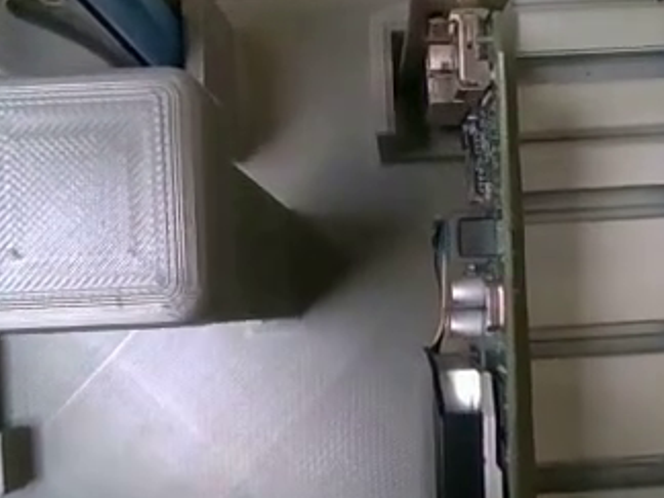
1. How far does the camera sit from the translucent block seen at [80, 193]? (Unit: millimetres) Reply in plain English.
Around 92 millimetres.
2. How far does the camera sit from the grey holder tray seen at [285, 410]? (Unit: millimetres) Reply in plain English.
Around 226 millimetres.
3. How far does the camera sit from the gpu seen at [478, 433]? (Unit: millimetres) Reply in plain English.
Around 149 millimetres.
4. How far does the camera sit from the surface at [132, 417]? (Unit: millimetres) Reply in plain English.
Around 230 millimetres.
